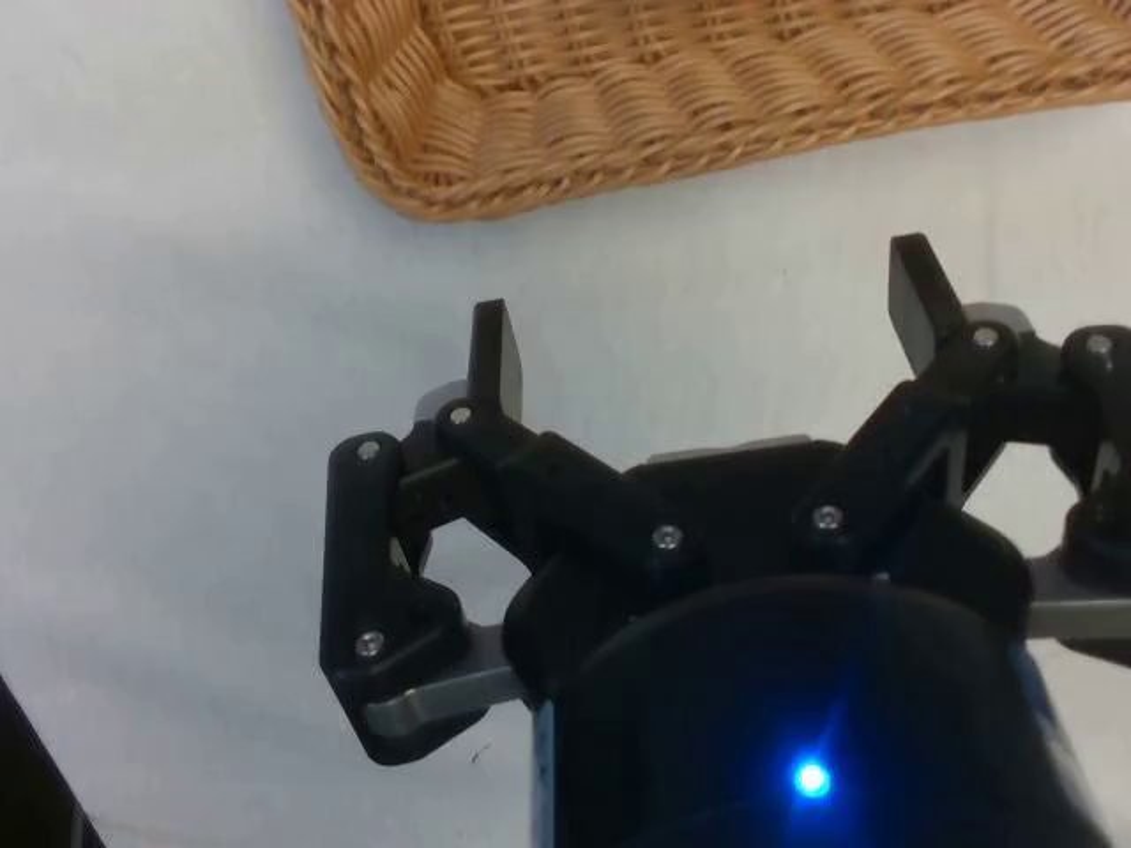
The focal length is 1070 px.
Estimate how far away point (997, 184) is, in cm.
42.9
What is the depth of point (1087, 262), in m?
0.44
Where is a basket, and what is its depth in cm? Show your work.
Location: (531, 126)
Edge pixels: (326, 109), (1055, 109)
Size in pixels = 1055 - 326 = 729 px
True size ≈ 23.6 cm
Depth = focal length × true size / size in pixels = 1070 × 23.6 / 729 = 34.6 cm
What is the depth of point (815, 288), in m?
0.45
